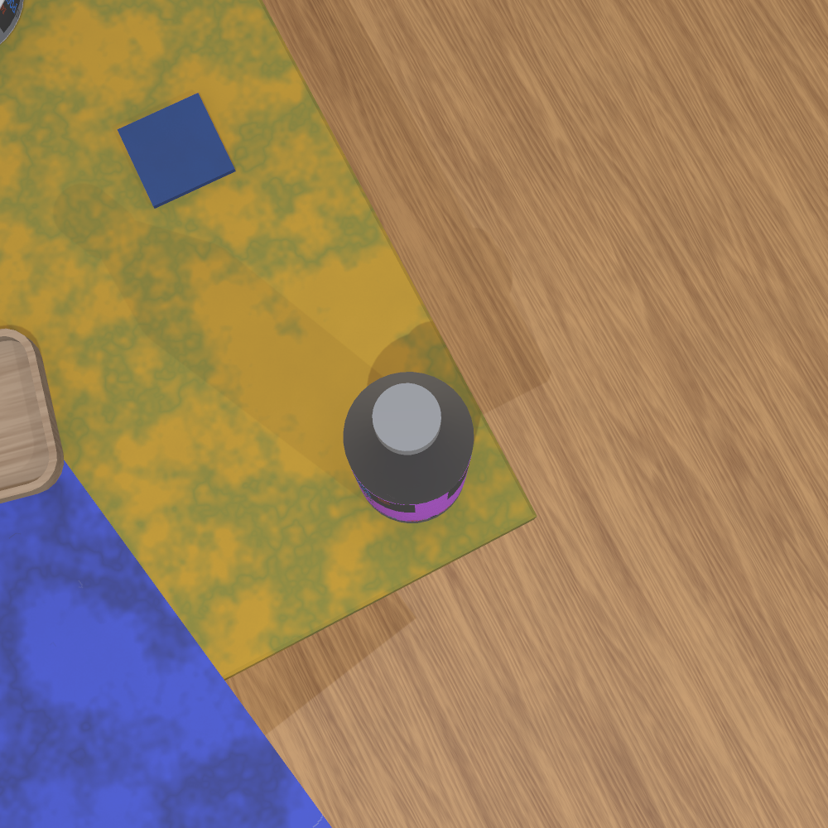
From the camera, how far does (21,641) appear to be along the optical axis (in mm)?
744

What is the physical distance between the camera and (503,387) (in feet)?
5.16

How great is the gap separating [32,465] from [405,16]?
106.0 centimetres

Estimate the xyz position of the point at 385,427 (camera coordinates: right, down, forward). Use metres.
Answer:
(-0.012, 0.006, 0.572)

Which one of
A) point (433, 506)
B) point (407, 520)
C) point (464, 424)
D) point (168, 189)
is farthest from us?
point (168, 189)

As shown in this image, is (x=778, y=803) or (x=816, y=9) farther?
(x=816, y=9)

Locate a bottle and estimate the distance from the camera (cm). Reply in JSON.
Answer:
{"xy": [409, 445], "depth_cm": 57.0}

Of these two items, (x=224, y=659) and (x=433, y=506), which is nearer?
(x=433, y=506)

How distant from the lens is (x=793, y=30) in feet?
5.39

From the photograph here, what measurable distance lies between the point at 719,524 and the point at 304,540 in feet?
2.95

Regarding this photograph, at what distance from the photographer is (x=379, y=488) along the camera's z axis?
0.62 m

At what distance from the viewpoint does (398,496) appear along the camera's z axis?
0.62 m

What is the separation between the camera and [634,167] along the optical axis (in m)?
1.62

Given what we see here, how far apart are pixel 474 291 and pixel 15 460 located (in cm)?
90.6

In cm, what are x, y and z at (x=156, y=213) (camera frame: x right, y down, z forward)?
(-15.4, -12.0, 78.4)

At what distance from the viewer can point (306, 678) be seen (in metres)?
1.52

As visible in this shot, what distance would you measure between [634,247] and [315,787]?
74.1 cm

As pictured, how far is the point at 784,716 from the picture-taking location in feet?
4.95
